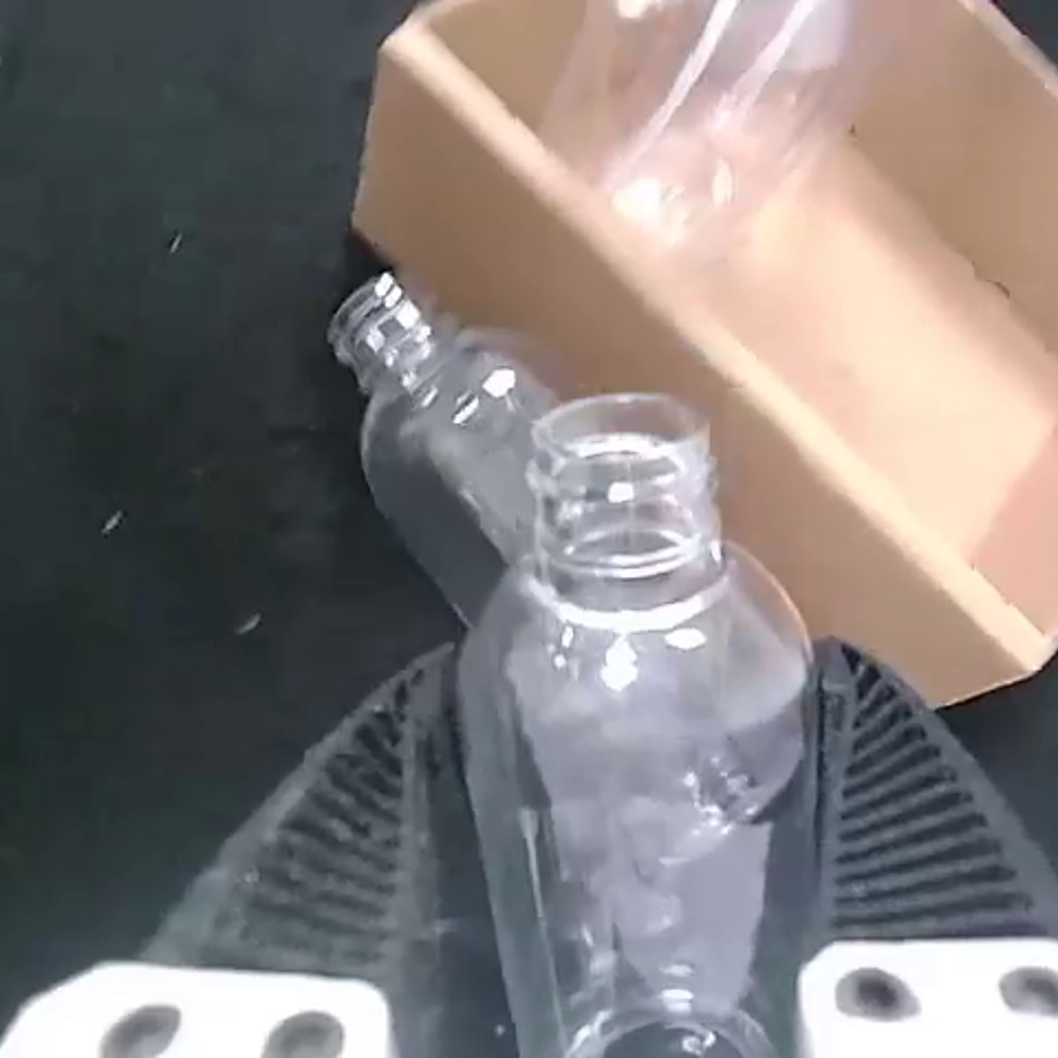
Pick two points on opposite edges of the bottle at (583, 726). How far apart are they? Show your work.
Real size ≈ 3.8 cm
Edges: (463, 726), (803, 726)
Size in pixels = 803 − 463 = 340 px
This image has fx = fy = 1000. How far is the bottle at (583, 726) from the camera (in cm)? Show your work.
Distance = focal length × real size / size in pixels = 1000 × 3.8 / 340 = 11.2 cm
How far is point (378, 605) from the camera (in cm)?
18.1
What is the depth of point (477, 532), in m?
0.165
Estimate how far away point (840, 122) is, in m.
0.277
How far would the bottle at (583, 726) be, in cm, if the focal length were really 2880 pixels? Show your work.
Distance = focal length × real size / size in pixels = 2880 × 3.8 / 340 = 32.2 cm
